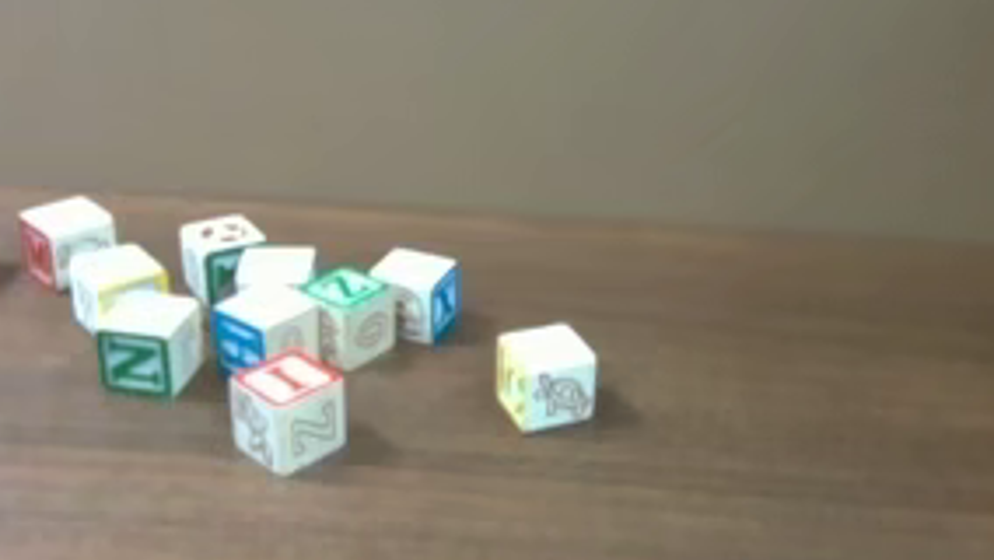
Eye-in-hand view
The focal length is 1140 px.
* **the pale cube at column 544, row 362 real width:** 3.8 cm
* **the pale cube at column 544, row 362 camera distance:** 44.0 cm
